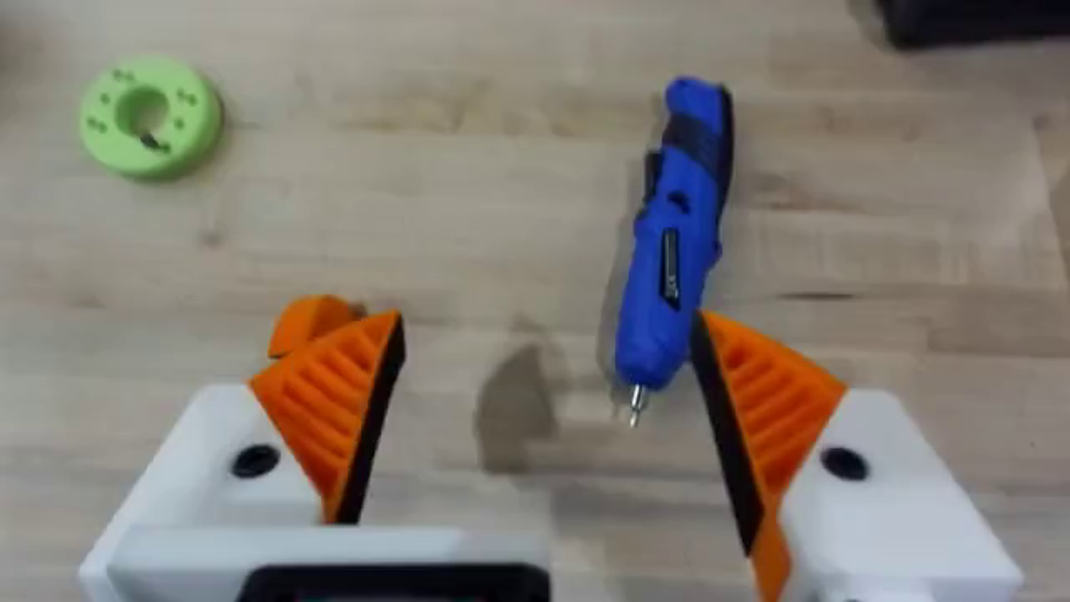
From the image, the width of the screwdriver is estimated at 5.2 cm.
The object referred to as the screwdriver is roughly 19.7 cm long.
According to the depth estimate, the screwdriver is 37.9 cm from the camera.
